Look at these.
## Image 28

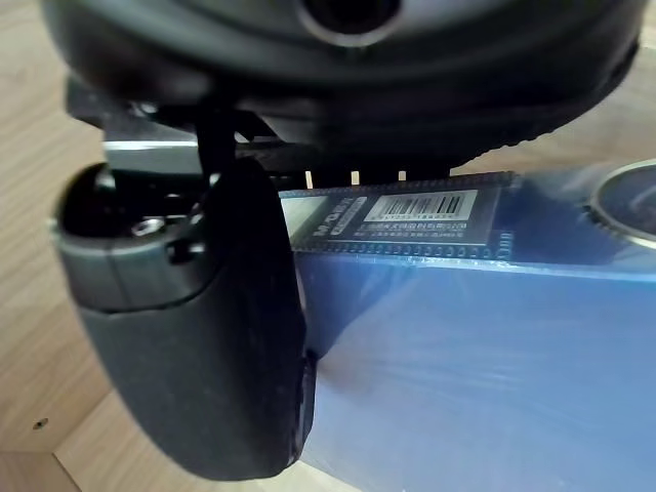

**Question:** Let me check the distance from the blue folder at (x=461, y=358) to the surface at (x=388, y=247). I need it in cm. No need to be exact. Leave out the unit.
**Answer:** 3

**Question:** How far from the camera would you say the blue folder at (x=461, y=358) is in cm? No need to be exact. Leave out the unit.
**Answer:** 8

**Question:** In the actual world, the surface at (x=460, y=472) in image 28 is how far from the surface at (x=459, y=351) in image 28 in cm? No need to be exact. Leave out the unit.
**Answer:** 6

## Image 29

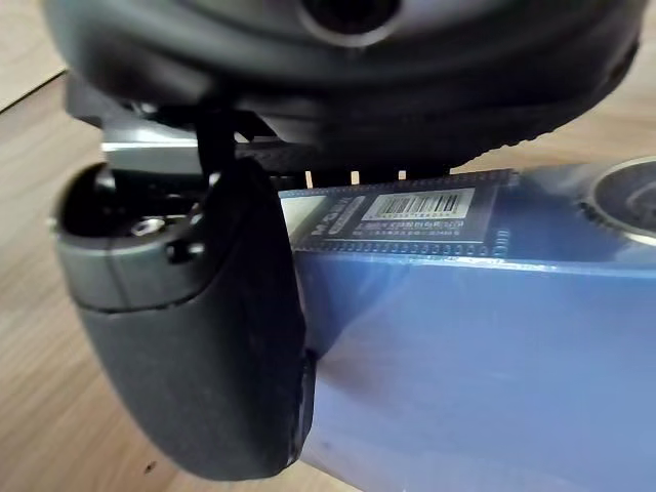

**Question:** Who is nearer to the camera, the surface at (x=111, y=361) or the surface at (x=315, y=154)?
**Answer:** surface at (x=111, y=361)

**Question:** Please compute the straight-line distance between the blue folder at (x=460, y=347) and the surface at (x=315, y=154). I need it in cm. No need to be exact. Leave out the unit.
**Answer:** 7

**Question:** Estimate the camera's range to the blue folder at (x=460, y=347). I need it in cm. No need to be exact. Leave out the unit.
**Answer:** 8

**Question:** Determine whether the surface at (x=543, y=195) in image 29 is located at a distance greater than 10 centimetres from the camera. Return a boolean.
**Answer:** False

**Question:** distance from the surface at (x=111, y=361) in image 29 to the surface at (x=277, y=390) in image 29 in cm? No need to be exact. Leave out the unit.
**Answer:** 3

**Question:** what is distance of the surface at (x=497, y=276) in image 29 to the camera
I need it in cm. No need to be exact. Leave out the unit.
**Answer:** 6

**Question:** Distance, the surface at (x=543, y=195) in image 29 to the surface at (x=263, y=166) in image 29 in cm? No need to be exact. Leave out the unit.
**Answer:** 8

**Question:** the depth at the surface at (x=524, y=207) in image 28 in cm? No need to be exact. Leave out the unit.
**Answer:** 7

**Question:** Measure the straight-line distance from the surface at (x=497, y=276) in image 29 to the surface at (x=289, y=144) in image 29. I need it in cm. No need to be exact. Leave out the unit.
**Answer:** 6

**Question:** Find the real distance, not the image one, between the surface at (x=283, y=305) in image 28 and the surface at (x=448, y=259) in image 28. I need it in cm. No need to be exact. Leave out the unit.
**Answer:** 4

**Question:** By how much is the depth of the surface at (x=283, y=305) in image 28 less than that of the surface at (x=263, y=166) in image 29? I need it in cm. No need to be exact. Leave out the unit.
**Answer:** 3

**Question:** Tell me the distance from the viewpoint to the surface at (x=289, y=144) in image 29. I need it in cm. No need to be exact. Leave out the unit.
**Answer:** 9

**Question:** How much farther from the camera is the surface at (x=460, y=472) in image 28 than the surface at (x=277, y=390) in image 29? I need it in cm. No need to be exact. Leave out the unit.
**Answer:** 4

